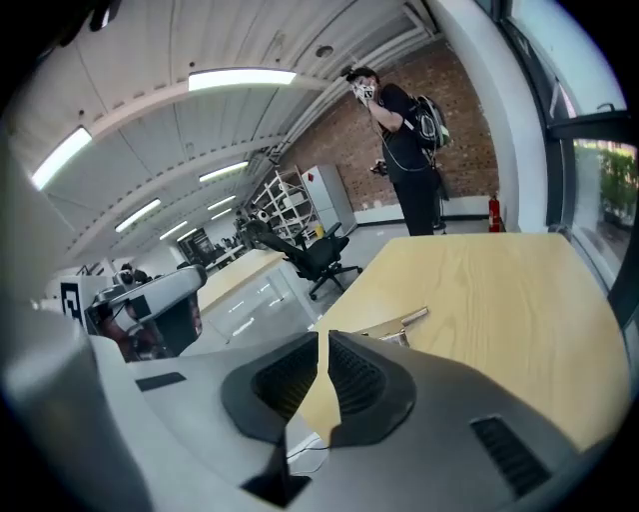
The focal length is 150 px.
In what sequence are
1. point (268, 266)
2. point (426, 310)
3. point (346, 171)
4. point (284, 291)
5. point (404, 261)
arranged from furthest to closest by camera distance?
point (346, 171) → point (284, 291) → point (268, 266) → point (404, 261) → point (426, 310)

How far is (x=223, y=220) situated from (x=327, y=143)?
4411 mm

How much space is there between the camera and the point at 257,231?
3.978ft

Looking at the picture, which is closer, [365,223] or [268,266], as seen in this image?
[268,266]

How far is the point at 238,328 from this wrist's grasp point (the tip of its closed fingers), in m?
2.200

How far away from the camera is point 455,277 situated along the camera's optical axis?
28.2 centimetres

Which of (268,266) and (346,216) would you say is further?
(346,216)

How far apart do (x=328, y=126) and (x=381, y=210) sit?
204.0 cm

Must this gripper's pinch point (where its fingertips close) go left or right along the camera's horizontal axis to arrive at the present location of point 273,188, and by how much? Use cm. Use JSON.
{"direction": "left", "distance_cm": 147.5}

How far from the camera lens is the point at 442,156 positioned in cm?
156.9

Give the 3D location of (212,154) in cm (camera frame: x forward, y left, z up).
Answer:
(244.5, 232.0, 214.5)

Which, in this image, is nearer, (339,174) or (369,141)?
(369,141)

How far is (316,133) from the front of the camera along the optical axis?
2.802 metres

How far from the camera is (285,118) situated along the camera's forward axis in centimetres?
257.4

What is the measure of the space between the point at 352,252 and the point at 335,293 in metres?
0.954

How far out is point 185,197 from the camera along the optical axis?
11.258 ft

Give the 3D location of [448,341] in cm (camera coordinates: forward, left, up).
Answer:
(18.2, -20.6, -13.9)

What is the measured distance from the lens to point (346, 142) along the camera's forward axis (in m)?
2.514

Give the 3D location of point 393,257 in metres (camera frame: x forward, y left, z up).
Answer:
(0.469, -0.238, -0.007)

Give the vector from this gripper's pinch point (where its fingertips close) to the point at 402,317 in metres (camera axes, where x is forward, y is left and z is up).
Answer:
(0.151, -0.163, -0.065)

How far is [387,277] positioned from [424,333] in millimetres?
196

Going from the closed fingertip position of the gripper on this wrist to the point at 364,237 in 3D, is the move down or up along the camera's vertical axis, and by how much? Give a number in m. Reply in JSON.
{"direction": "up", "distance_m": 0.387}

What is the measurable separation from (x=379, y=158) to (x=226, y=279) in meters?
2.874

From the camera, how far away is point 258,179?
4.904m

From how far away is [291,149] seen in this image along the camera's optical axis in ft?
11.476

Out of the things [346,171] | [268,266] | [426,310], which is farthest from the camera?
[346,171]

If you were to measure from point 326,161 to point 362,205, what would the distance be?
50.33 inches
